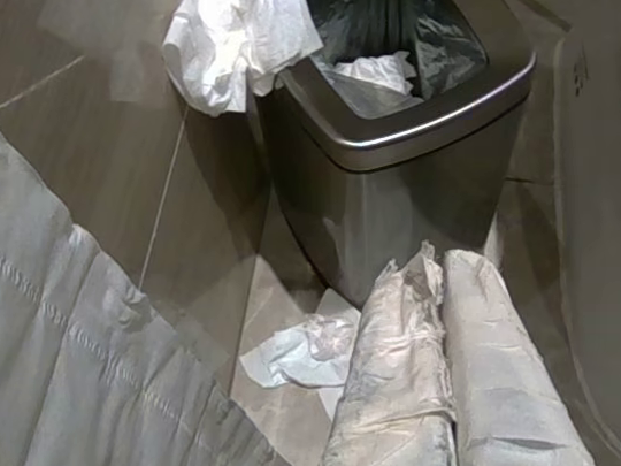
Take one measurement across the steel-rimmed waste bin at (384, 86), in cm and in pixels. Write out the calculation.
True span ~ 22.5 cm
Opposite edges: (260, 145), (518, 23)
Span in pixels = sqrt((518 - 260)**2 + (145 - 23)**2) = 285 px
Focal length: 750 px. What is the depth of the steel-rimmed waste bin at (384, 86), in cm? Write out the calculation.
Depth = focal length * true span / span in pixels = 750 * 22.5 / 285 = 59.2 cm
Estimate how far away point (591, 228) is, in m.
0.695
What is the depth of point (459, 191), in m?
0.616
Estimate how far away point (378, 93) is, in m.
0.600
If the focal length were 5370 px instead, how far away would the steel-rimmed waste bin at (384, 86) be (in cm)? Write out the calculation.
Depth = focal length * true span / span in pixels = 5370 * 22.5 / 285 = 423.9 cm
